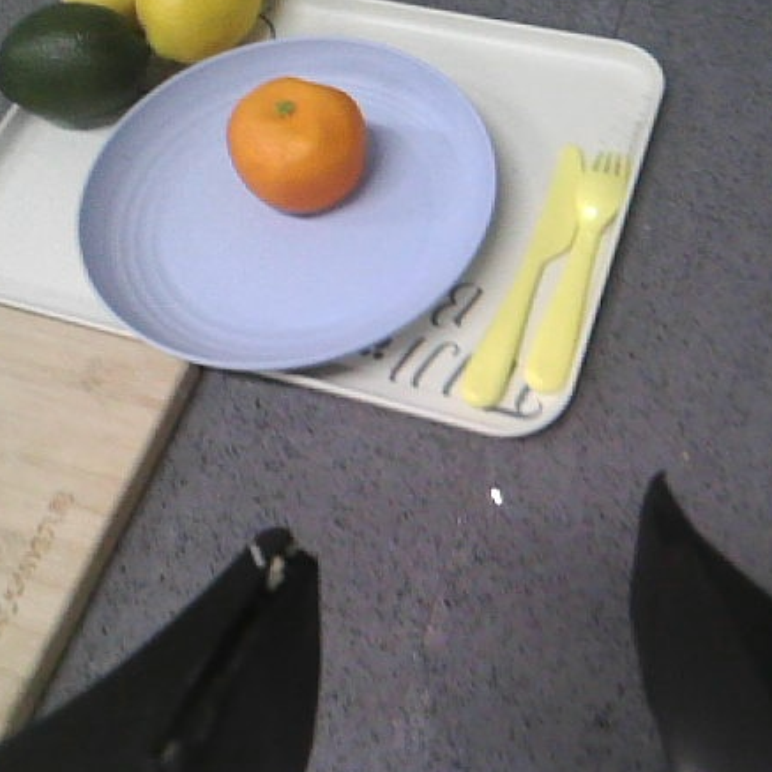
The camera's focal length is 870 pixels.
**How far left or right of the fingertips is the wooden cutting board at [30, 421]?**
left: 8.5 in

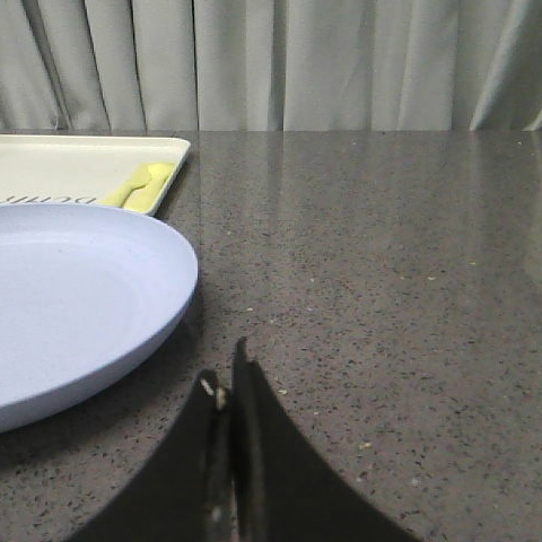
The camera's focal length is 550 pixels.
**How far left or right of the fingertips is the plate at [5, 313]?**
left: 4.9 in

